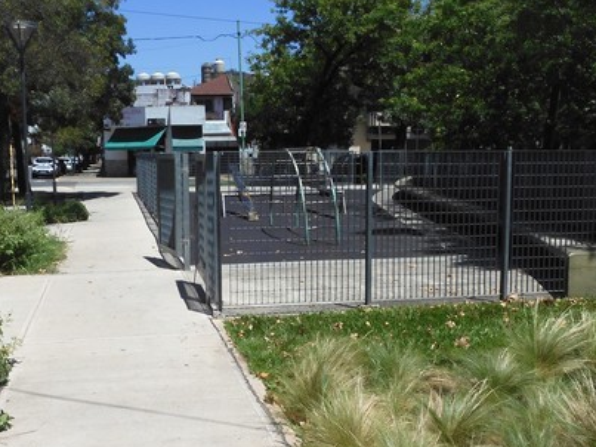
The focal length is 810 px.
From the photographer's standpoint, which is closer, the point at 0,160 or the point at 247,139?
the point at 0,160

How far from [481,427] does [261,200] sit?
559cm

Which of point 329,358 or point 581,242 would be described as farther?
point 581,242

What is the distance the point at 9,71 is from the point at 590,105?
1527 cm

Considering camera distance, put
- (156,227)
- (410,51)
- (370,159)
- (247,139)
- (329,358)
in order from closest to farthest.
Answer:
(329,358)
(370,159)
(156,227)
(410,51)
(247,139)

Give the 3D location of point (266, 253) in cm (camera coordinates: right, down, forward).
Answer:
(-35, 34, 920)

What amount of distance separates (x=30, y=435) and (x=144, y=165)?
19611 millimetres

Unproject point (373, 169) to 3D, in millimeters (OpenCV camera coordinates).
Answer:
(827, -593, 9025)

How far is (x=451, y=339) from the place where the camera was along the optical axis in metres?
7.58

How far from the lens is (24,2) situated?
2305 cm

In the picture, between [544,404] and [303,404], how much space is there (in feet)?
5.03

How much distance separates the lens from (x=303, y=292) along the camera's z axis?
981 cm

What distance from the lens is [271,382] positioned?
6244 mm

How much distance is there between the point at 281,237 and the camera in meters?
9.27

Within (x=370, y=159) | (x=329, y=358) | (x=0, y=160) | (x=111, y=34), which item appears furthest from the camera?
(x=111, y=34)

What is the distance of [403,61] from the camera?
83.0 ft

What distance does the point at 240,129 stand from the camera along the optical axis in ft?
152

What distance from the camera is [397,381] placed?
224 inches

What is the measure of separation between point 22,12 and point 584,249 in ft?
60.9

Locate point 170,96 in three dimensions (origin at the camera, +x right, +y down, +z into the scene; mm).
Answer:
(-11278, -11199, 71796)

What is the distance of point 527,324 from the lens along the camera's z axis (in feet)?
23.7

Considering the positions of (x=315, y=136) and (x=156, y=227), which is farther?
(x=315, y=136)

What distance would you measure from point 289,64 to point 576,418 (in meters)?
31.4
